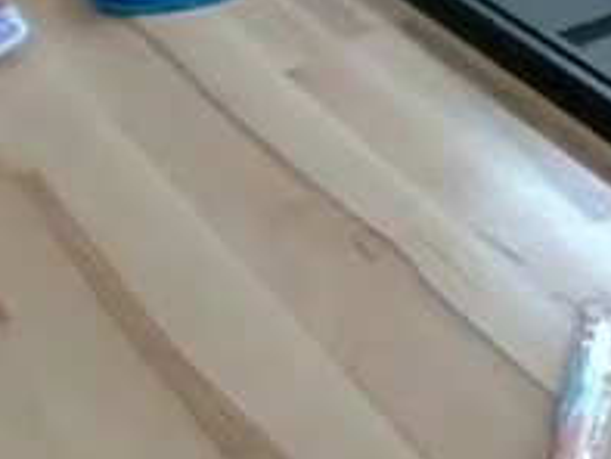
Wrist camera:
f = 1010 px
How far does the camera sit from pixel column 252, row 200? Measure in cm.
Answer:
42.2 centimetres
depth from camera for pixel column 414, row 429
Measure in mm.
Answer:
333 millimetres
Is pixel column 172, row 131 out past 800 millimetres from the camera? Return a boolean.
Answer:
false
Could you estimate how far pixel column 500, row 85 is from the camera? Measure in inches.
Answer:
19.6 inches
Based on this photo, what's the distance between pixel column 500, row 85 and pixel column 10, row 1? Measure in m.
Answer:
0.253 metres
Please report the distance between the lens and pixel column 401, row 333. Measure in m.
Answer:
0.367 metres
